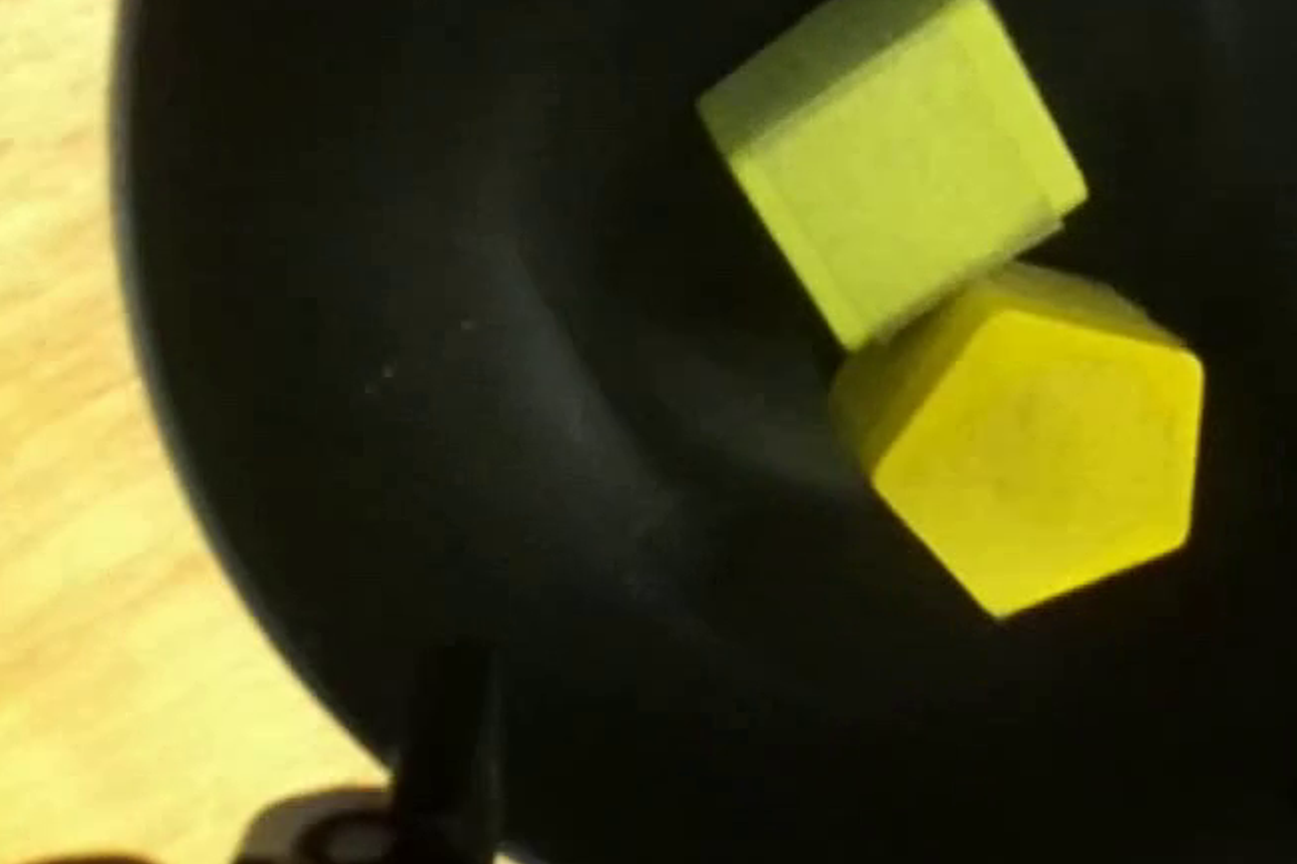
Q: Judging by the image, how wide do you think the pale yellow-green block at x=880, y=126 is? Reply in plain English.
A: To grasp the pale yellow-green block at x=880, y=126, the gripper must open about 33 mm.
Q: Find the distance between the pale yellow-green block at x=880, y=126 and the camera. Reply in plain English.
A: From where the picture was taken, the pale yellow-green block at x=880, y=126 is about 166 mm away.
